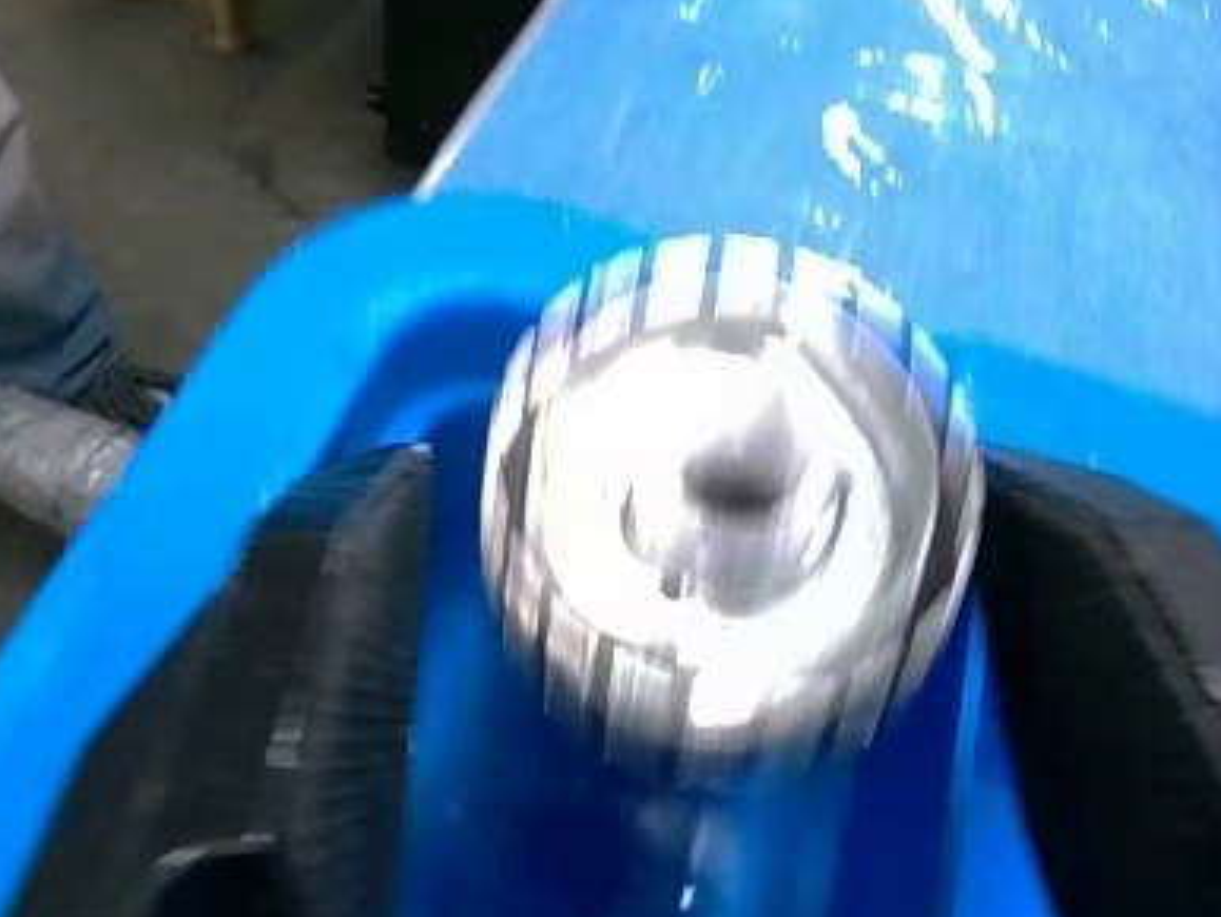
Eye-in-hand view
The physical width of the ridged silver roller at (735, 507) comes out to 0.039 metres.
The camera is separated from the ridged silver roller at (735, 507) by 0.095 metres.
